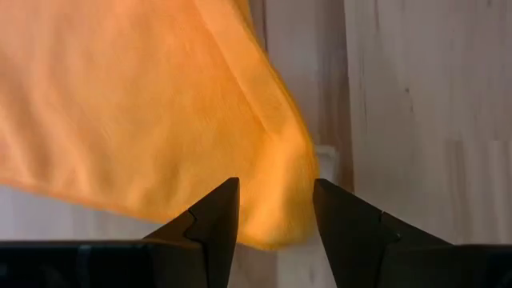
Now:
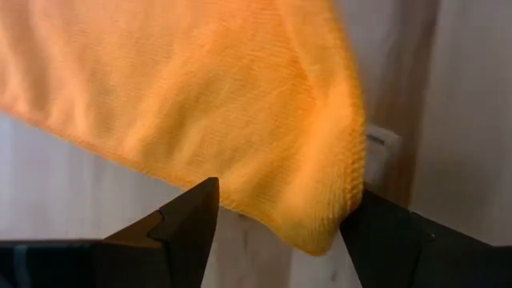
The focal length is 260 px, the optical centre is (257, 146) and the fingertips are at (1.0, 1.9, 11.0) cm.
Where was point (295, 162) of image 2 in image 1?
[268, 186]
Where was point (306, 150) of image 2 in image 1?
[277, 173]
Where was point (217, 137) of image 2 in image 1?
[204, 179]
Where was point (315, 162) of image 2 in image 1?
[284, 181]
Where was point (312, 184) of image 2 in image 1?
[284, 198]
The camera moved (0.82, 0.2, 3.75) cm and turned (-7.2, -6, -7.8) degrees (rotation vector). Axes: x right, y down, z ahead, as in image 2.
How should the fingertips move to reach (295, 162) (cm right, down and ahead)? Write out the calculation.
Same point in image 1: (268, 186)
Lens distortion: small
Corrected for the turn = (268, 186) rotated by (7.2, 6, 7.8) degrees = (292, 156)
Parallax in y = 156 - 162 = -6 px, too small to triangulate
Depth by eye ~ 10.6 cm
Right of the camera = (x - centre x) * depth / focal length = (295 - 257) * 10.6 / 260 = 1.5 cm
Down from the camera = (y - centre y) * depth / focal length = (162 - 146) * 10.6 / 260 = 0.7 cm
Offset = (right, down, depth) - fingertips = (1.5, 0.7, 10.6) - (1.0, 1.9, 11.0) = (0.5, -1.2, -0.4) cm
Would the fingertips close on that exact spot? maybe
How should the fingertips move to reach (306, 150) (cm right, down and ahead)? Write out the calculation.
Same point in image 1: (277, 173)
Lens distortion: small
Corrected for the turn = (277, 173) rotated by (7.2, 6, 7.8) degrees = (303, 145)
Parallax in y = 145 - 150 = -5 px, too small to triangulate
Depth by eye ~ 10.3 cm
Right of the camera = (x - centre x) * depth / focal length = (306 - 257) * 10.3 / 260 = 1.9 cm
Down from the camera = (y - centre y) * depth / focal length = (150 - 146) * 10.3 / 260 = 0.2 cm
Offset = (right, down, depth) - fingertips = (1.9, 0.2, 10.3) - (1.0, 1.9, 11.0) = (0.9, -1.7, -0.7) cm
Would the fingertips close on that exact spot? no
